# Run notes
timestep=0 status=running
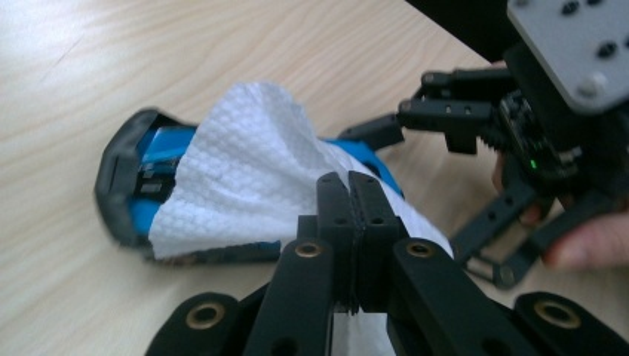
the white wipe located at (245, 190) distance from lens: 12 cm
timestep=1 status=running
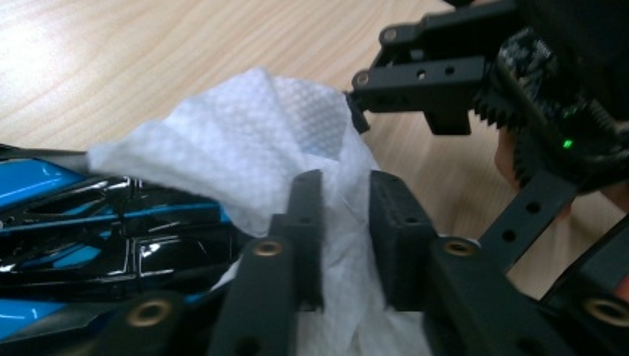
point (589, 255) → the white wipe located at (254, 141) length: 9 cm
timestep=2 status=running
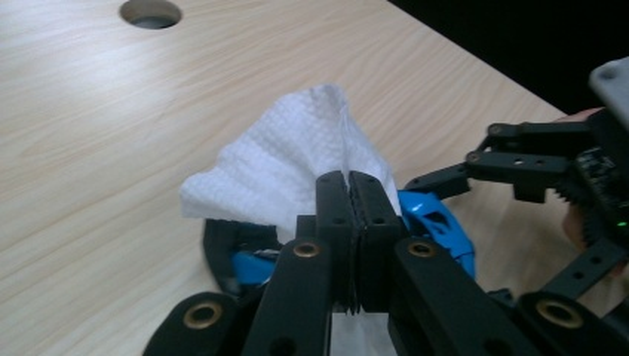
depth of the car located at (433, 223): 19 cm
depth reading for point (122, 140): 20 cm
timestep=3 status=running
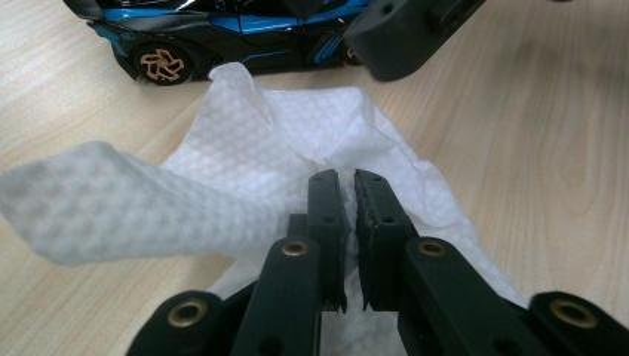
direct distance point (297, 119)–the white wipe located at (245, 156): 2 cm
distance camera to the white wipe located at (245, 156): 9 cm
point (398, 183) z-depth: 10 cm
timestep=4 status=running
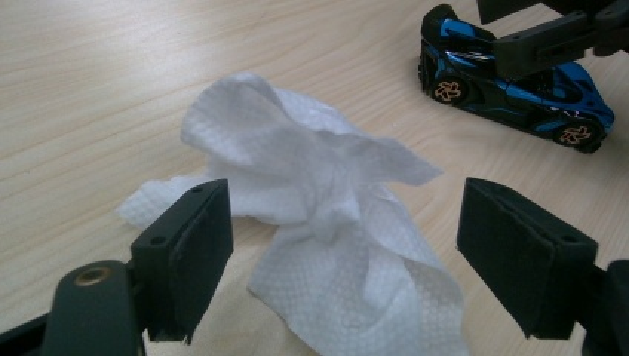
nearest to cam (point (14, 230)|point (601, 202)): point (14, 230)
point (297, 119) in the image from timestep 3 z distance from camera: 10 cm
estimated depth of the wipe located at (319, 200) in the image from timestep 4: 13 cm
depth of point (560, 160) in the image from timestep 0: 14 cm
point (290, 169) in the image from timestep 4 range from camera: 13 cm
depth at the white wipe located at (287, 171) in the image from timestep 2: 13 cm
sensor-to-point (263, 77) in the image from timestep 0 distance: 23 cm
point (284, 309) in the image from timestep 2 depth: 5 cm
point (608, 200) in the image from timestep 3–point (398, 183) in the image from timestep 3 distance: 10 cm
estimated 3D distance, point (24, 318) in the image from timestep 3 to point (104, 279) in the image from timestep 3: 2 cm
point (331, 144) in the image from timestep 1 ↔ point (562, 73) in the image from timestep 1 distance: 7 cm
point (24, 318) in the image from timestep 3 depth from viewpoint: 9 cm
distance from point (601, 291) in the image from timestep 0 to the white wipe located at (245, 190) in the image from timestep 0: 26 cm
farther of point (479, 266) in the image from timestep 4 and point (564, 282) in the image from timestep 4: point (479, 266) in the image from timestep 4
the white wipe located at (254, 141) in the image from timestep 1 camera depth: 10 cm
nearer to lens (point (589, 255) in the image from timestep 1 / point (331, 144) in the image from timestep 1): point (589, 255) in the image from timestep 1
